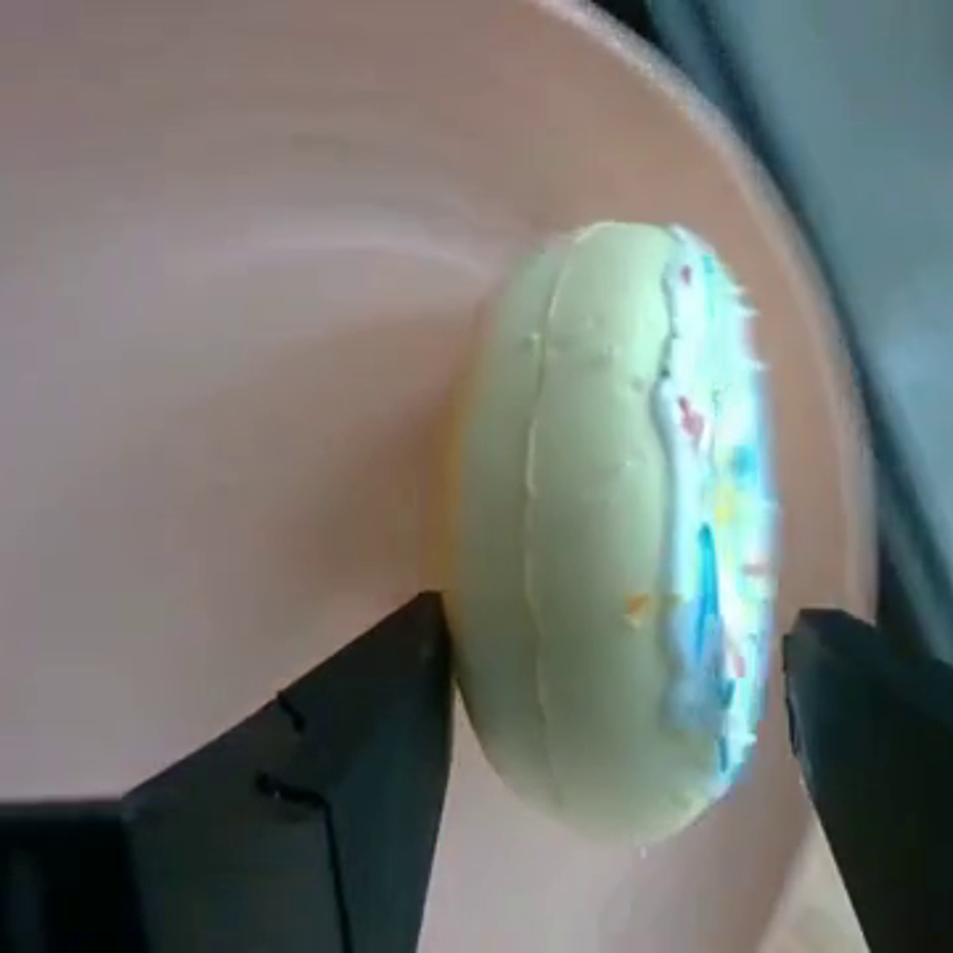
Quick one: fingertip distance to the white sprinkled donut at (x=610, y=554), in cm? 2.3
